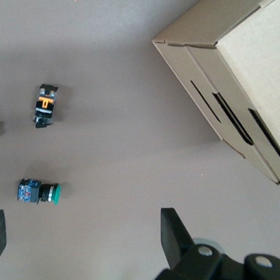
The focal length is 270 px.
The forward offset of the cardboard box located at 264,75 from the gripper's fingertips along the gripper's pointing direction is 71 mm.
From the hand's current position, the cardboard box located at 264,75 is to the right.
